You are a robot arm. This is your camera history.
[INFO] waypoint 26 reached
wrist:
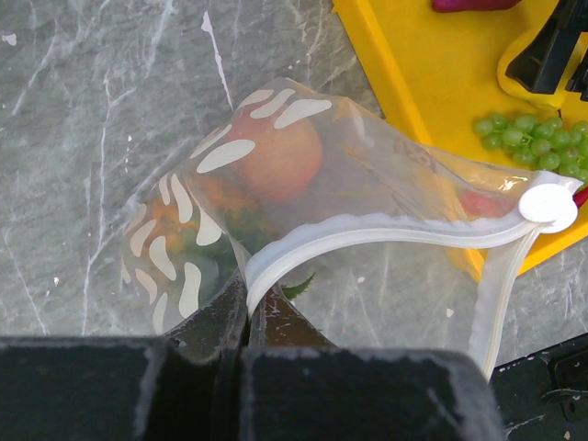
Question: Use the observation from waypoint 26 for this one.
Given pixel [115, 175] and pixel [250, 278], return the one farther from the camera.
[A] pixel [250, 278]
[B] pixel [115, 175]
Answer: B

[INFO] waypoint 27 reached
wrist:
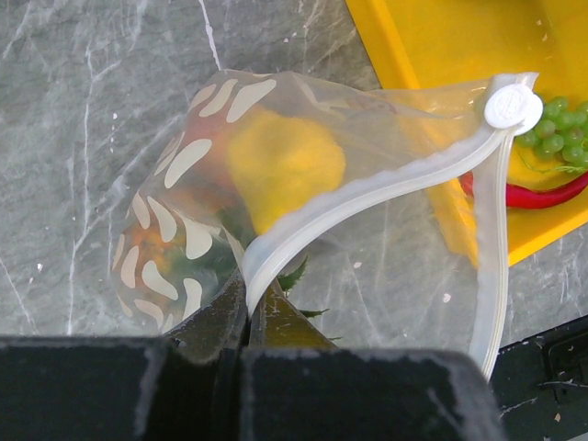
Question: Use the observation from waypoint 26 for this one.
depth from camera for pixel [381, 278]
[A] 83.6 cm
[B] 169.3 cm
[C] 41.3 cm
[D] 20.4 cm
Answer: C

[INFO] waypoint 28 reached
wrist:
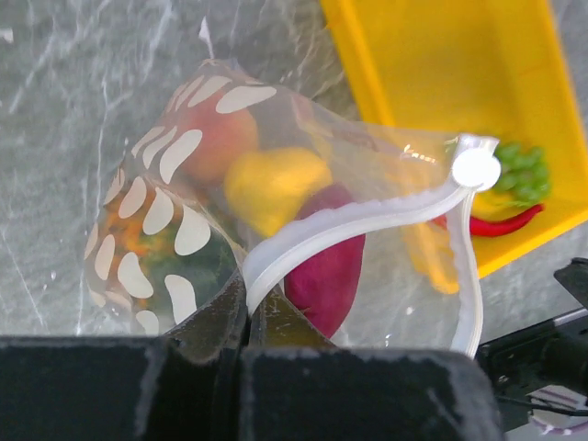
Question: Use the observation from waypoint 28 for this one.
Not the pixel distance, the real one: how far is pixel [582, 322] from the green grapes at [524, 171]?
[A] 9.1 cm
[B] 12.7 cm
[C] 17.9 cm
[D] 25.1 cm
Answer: D

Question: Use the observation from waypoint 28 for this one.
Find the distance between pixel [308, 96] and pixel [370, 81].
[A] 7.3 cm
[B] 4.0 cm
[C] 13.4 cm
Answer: A

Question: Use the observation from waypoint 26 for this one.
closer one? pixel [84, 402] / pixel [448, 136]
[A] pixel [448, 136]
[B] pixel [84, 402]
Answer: B

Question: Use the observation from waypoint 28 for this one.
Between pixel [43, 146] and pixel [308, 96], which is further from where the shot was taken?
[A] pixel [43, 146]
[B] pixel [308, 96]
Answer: B

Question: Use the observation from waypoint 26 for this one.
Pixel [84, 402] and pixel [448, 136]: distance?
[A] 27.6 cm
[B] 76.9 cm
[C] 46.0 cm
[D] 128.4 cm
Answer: C

